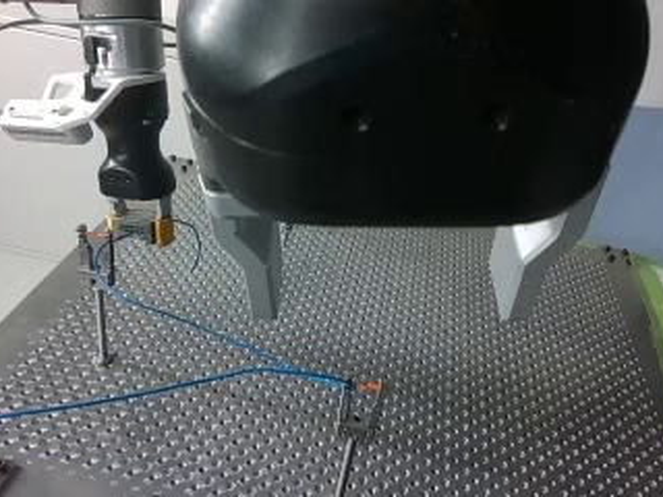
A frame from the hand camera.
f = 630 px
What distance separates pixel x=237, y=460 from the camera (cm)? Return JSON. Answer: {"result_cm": 61}
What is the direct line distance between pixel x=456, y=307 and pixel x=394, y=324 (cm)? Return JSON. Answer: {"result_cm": 11}
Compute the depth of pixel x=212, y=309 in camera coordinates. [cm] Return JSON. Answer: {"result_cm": 80}
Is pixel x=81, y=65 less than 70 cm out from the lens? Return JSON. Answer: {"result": false}
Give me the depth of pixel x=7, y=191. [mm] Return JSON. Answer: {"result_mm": 1871}
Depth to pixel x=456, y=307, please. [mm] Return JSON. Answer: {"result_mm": 875}
